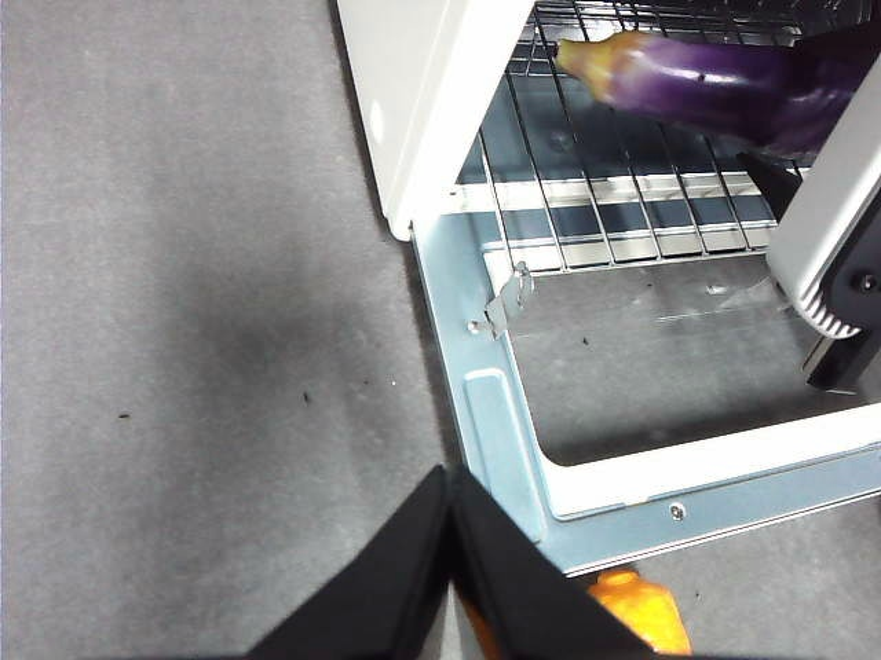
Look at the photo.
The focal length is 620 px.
1. How far across, left or right, is the eggplant at [716, 83] from the jaws, in cm?
Right: 10.6 centimetres
2. What's the camera depth reading for the rack at [606, 193], in cm?
32.2 centimetres
3. Please report the left/right offset of the rack at [606, 193] from the gripper. Give it in cm.
Right: 7.9 centimetres
4. The eggplant at [716, 83]: how far above or below the gripper axis, as the wrist camera sees it, in cm?
Up: 7.6 centimetres
5. The rack at [606, 193]: does the gripper go up or down in its camera picture to point straight at it?
Up
